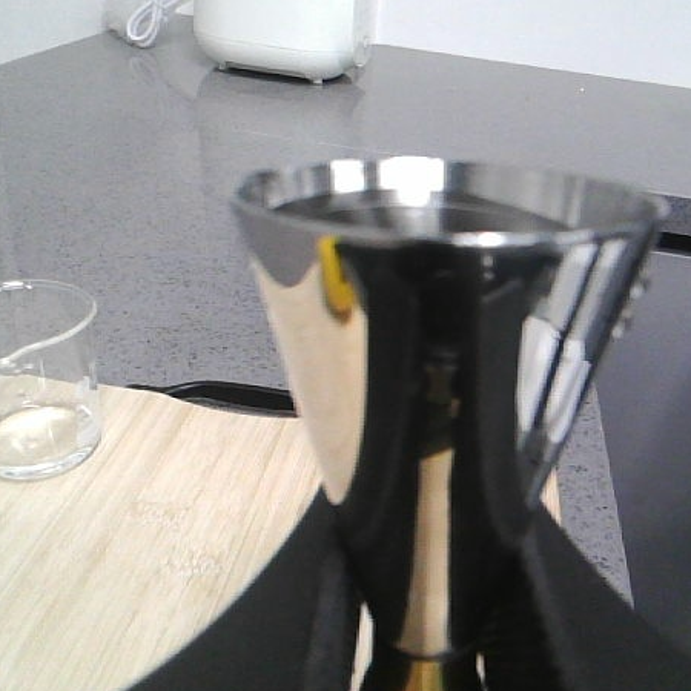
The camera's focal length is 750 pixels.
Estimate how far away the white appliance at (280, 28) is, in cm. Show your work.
Real span ≈ 21.7 cm
Endpoints: (194, 28), (370, 28)
Span in the image = 370 - 194 = 176 px
Distance = focal length × real span / span in the image = 750 × 21.7 / 176 = 92.5 cm
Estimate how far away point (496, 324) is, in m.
0.065
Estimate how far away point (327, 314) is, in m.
0.067
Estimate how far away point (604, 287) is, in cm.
7.0
